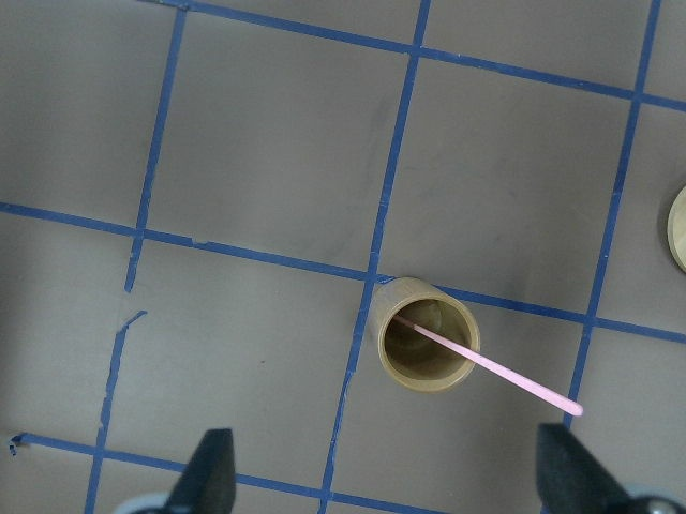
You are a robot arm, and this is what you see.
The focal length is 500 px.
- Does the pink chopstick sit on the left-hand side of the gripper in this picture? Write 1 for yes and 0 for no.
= 0
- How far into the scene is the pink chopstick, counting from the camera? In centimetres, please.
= 34.7
